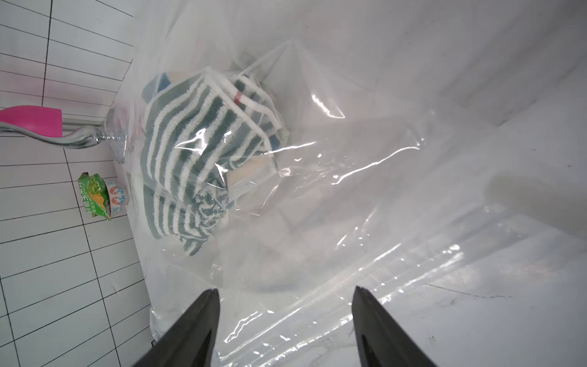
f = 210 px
Q: left or right for the zip-seal strip at (x=397, y=269)
Reply in plain English.
A: Horizontally, the zip-seal strip at (x=397, y=269) is offset from the gripper to the right.
Q: how far forward along the approach axis is the zip-seal strip at (x=397, y=269) relative to the finger tips
In m, please. Reply in plain English.
A: Ignoring sideways offset, the zip-seal strip at (x=397, y=269) is ahead of the fingertips along the gripper's pointing direction by 0.095 meters.
